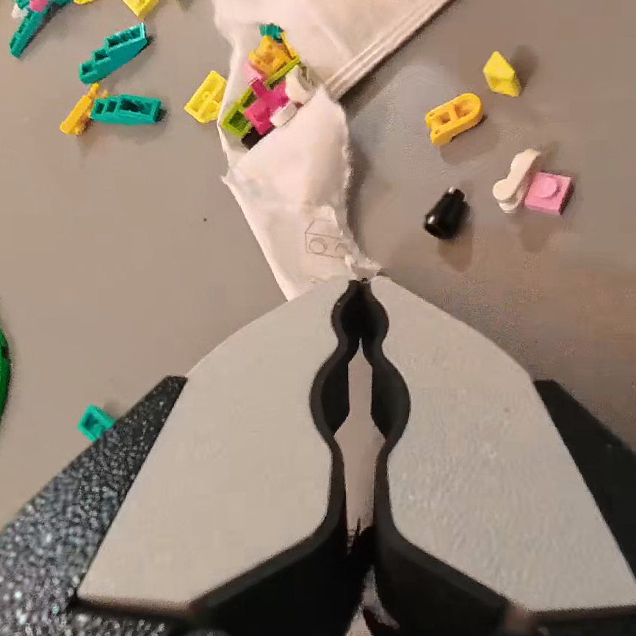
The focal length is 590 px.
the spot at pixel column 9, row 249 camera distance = 23.9 cm
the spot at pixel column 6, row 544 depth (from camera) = 7.1 cm
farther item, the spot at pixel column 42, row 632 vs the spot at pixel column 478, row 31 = the spot at pixel column 478, row 31
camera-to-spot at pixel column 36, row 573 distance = 6.8 cm
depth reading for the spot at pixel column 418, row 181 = 15.3 cm
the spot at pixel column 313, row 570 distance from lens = 7.0 cm
